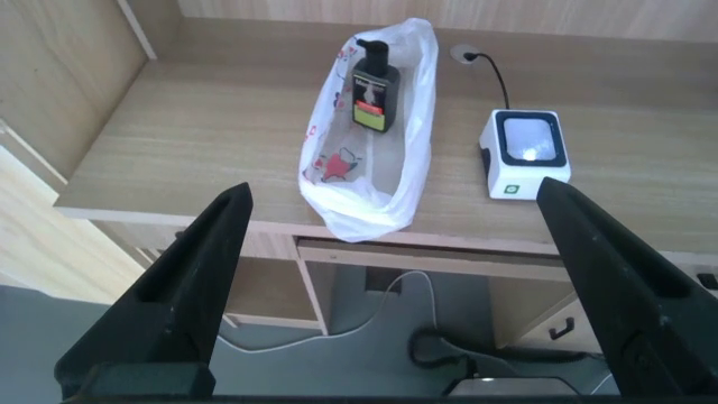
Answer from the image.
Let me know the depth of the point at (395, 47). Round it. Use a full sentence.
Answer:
The point at (395, 47) is at a depth of 59 centimeters.
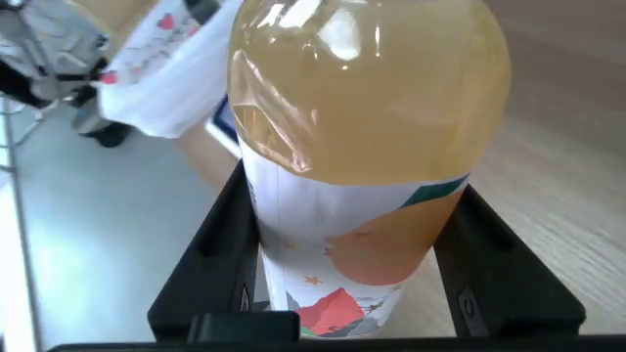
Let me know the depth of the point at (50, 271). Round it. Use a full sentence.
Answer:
The point at (50, 271) is at a depth of 170 centimeters.
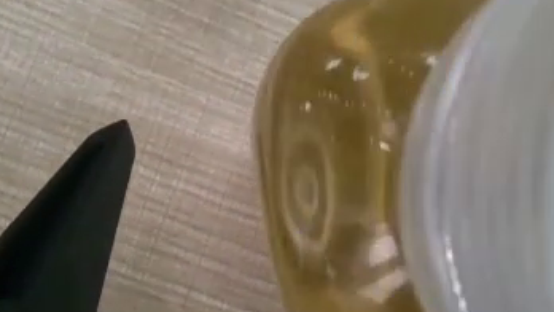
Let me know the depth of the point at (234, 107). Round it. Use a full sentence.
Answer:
The point at (234, 107) is at a depth of 20 centimeters.
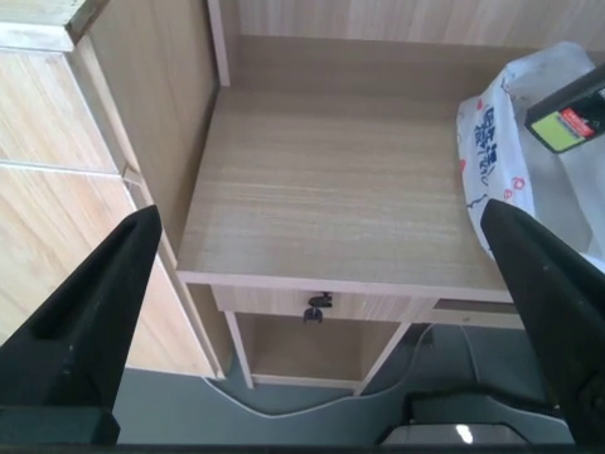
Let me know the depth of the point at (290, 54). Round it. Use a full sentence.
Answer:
The point at (290, 54) is at a depth of 70 centimeters.
